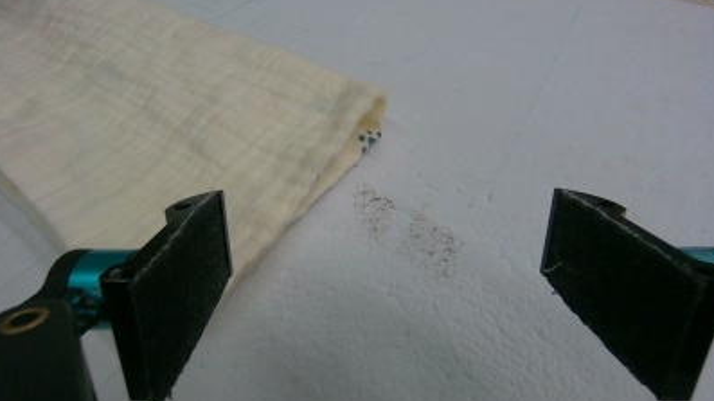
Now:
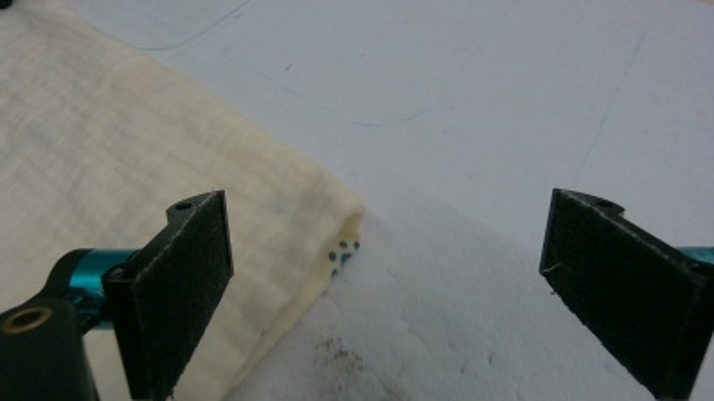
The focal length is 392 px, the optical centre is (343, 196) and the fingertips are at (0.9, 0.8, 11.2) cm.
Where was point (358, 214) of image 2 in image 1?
[383, 101]
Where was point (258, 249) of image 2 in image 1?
[306, 130]
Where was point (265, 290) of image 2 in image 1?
[312, 160]
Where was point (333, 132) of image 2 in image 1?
[350, 68]
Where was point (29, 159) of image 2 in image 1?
[105, 86]
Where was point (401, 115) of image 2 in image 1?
[401, 57]
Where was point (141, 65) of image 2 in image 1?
[196, 23]
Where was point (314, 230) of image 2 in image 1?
[350, 110]
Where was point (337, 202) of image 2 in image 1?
[368, 88]
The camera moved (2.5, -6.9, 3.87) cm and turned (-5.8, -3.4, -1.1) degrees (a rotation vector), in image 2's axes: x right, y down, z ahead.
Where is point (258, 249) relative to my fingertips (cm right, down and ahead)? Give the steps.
In image 1: (306, 130)
Lens distortion: small
With the camera's turn undone = (306, 130) rotated by (5.8, 3.4, 1.1) degrees = (330, 88)
Shift in y = 88 - 249 = -161 px
Pixels from centre = 88 - 196 = -108 px
Depth = (focal length * move down - pixels from centre * move ahead) / shift = (392 * (-6.9) - (-108) * 3.87) / (-161) = (-2704.8 - (-417.96)) / (-161) = -2286.84 / (-161) = 14.2 cm
Right of the camera = (x - centre x) * depth / focal length = (258 - 343) * 14.2 / 392 = -3.1 cm
Down from the camera = (y - centre y) * depth / focal length = (249 - 196) * 14.2 / 392 = 1.9 cm
Offset = (right, down, depth) - fingertips = (-3.1, 1.9, 14.2) - (0.9, 0.8, 11.2) = (-4.0, 1.1, 3.0) cm
Would closing now pinch that exact spot? no
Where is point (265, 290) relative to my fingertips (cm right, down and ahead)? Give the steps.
In image 1: (312, 160)
Lens distortion: small
With the camera's turn undone = (312, 160) rotated by (5.8, 3.4, 1.1) degrees = (336, 119)
Shift in y = 119 - 290 = -171 px
Pixels from centre = 119 - 196 = -77 px
Depth = (focal length * move down - pixels from centre * move ahead) / shift = (392 * (-6.9) - (-77) * 3.87) / (-171) = (-2704.8 - (-297.99)) / (-171) = -2406.81 / (-171) = 14.1 cm
Right of the camera = (x - centre x) * depth / focal length = (265 - 343) * 14.1 / 392 = -2.8 cm
Down from the camera = (y - centre y) * depth / focal length = (290 - 196) * 14.1 / 392 = 3.4 cm
Offset = (right, down, depth) - fingertips = (-2.8, 3.4, 14.1) - (0.9, 0.8, 11.2) = (-3.7, 2.6, 2.9) cm
Would closing now pinch that exact spot? no
